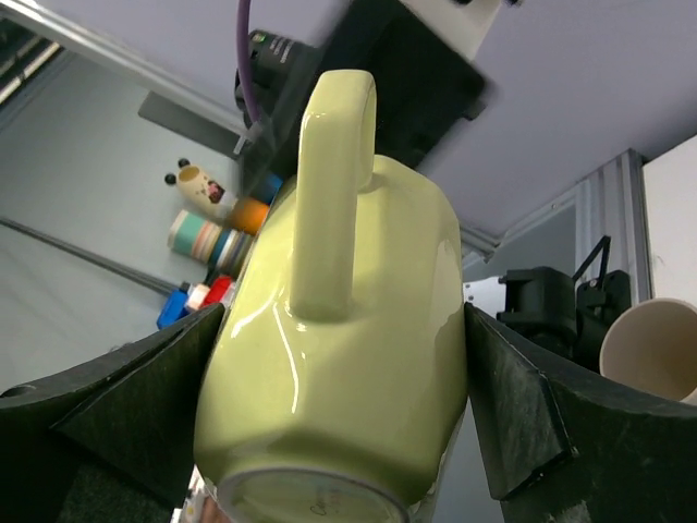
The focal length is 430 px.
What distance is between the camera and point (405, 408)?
9.6cm

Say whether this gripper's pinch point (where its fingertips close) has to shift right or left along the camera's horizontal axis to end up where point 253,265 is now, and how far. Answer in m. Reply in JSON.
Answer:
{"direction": "left", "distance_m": 0.025}

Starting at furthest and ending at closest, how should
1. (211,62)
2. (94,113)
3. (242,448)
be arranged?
(94,113)
(211,62)
(242,448)

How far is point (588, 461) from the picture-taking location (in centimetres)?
6.5

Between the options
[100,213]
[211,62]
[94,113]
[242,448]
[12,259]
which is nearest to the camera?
[242,448]

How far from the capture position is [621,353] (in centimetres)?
35.2

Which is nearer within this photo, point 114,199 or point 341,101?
point 341,101

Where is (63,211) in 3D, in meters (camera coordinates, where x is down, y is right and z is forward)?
(-0.265, -1.641, 2.371)

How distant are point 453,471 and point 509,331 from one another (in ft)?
2.086

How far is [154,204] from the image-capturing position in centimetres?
255.6

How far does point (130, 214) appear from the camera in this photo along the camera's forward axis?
2.490m

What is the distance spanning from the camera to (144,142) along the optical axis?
2.661 meters

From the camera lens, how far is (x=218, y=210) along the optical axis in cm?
259.5

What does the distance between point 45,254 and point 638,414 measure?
2789 millimetres

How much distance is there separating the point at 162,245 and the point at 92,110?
0.985 m

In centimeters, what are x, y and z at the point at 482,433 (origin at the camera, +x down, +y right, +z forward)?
(4.9, 3.5, 12.0)

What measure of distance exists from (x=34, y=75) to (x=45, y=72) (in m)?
0.075

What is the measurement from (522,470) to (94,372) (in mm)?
91

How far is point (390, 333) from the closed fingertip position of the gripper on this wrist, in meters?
0.048

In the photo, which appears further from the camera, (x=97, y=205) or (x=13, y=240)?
(x=97, y=205)

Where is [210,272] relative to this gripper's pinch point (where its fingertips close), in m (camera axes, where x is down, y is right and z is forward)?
(0.062, -0.856, 2.367)

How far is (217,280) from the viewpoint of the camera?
2.364 meters

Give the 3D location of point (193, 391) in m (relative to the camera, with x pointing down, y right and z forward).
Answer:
(0.037, -0.045, 0.118)

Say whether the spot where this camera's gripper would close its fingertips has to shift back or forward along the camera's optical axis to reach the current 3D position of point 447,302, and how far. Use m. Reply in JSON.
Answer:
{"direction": "back", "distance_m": 0.027}

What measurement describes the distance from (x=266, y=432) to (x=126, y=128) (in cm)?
305.4

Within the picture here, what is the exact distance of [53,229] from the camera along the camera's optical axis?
7.619 ft
